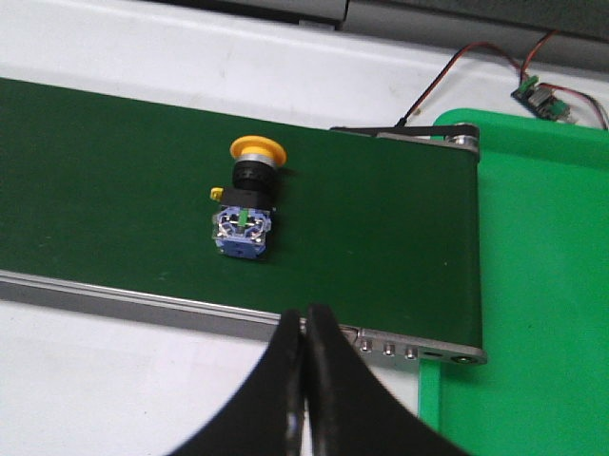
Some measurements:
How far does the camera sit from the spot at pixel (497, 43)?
0.489 m, roughly.

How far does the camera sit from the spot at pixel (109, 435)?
0.315 m, roughly.

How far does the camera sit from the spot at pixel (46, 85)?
0.354 m, roughly.

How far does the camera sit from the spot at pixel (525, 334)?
0.360 m, roughly.

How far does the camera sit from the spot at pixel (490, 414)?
0.332 m, roughly.

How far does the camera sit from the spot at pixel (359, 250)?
0.314 m, roughly.

